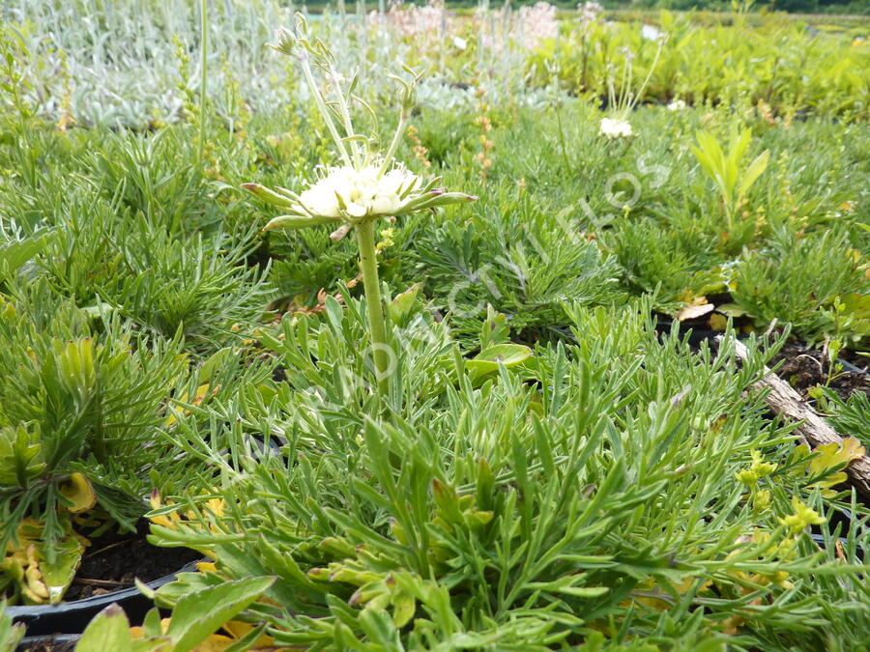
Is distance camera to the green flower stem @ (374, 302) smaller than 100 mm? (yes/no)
no

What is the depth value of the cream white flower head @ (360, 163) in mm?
211

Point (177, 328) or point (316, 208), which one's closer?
point (316, 208)

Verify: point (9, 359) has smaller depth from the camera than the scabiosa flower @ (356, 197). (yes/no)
no

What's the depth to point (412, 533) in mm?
186

